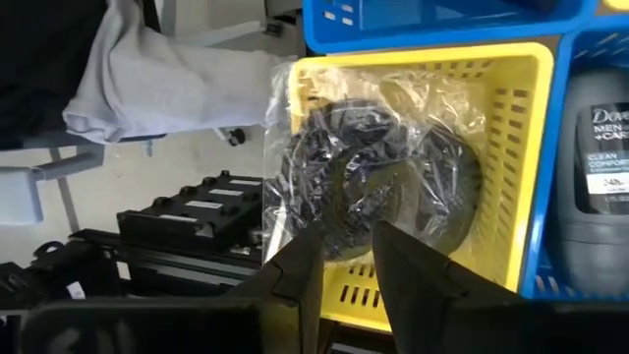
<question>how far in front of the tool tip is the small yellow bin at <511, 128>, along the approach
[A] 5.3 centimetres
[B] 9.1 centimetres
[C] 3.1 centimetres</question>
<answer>A</answer>
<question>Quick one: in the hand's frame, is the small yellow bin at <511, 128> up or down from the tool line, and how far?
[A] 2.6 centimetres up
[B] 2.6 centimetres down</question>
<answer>A</answer>
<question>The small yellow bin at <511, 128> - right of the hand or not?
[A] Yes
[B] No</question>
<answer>A</answer>
